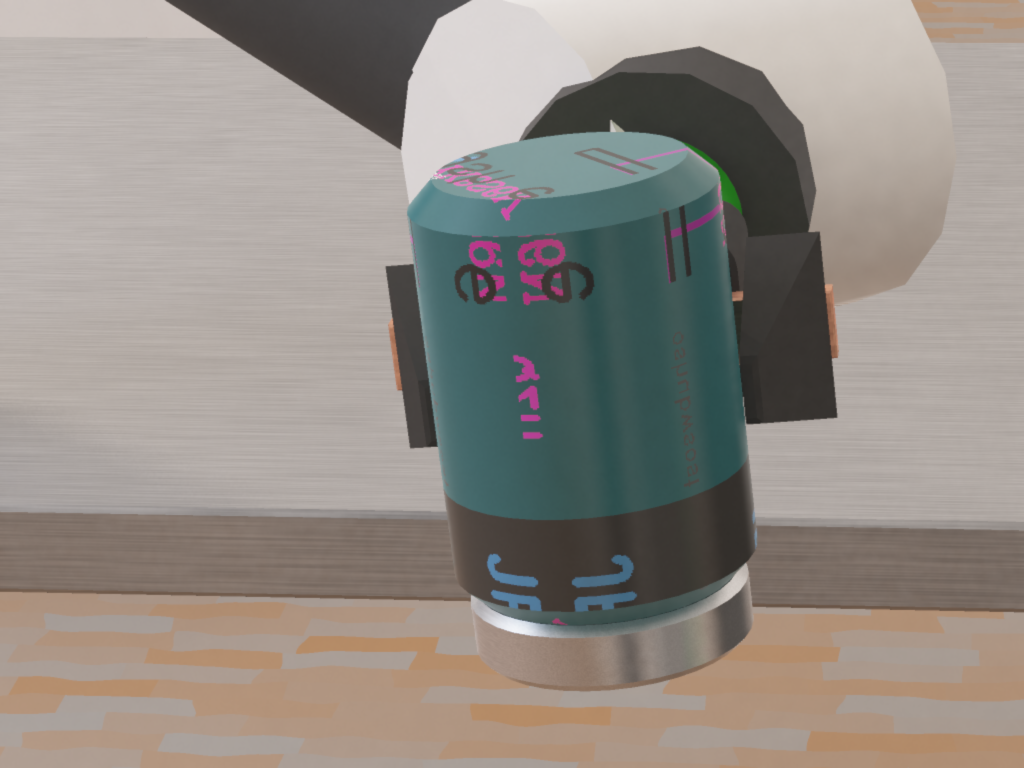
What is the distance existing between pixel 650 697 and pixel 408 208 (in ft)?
6.239

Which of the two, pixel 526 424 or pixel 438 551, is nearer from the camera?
pixel 526 424

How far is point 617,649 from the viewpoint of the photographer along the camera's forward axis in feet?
2.356

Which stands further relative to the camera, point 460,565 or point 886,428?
point 886,428

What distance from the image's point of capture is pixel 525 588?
71.6cm

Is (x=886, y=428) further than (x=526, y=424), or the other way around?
(x=886, y=428)

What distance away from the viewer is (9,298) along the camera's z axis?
1.281 metres

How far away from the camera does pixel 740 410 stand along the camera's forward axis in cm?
72.6

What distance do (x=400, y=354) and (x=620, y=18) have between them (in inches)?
6.07

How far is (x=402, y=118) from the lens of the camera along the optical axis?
3.109 feet

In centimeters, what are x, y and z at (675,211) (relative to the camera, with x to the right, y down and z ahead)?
(3.3, -3.5, 69.7)

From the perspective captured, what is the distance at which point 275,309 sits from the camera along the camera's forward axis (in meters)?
1.263

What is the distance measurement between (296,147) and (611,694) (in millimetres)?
1185

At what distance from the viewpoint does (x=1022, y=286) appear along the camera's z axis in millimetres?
1278

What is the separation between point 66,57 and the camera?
1646 millimetres

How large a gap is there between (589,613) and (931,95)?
0.265 meters

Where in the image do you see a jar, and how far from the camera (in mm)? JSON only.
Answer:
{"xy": [588, 406], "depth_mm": 700}

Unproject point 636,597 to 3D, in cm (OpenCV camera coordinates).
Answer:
(2.6, 4.4, 71.2)
